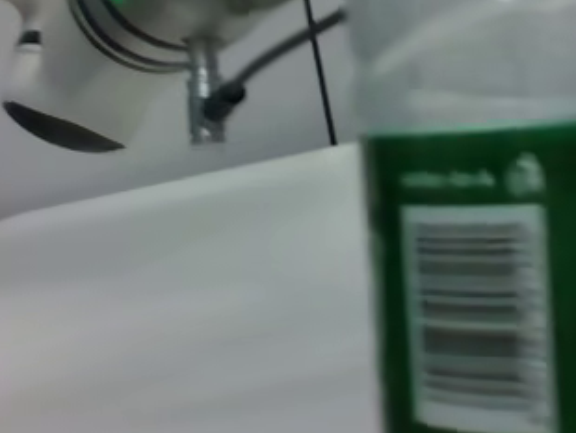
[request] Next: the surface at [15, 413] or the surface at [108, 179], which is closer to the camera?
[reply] surface at [15, 413]
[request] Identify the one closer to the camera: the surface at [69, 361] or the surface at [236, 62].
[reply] surface at [69, 361]
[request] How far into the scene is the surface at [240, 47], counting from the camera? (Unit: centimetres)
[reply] 76.6
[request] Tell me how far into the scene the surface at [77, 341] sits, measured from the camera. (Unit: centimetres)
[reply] 60.2
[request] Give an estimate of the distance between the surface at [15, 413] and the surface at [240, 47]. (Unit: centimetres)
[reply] 31.3
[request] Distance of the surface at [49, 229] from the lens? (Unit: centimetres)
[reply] 73.7
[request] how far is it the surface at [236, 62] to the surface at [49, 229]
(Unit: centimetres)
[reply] 16.6
